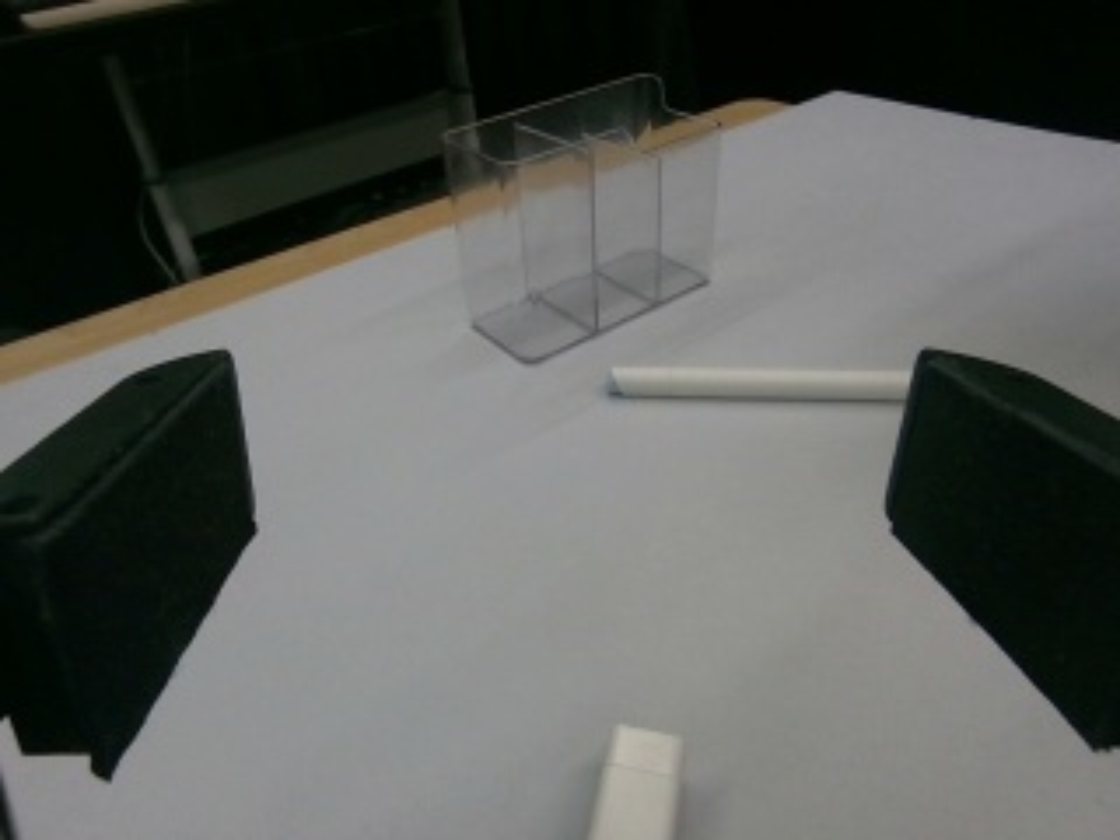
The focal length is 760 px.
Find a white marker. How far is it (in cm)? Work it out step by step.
Location: (638, 796)
Opposite edges: (598, 780), (678, 794)
Apparent size = √((678 - 598)² + (794 - 780)²) = 81 px
True size ≈ 1.9 cm
Distance = focal length × true size / apparent size = 760 × 1.9 / 81 = 17.8 cm
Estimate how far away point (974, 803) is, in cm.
19.2
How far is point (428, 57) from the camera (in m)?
2.015
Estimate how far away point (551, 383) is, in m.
0.362
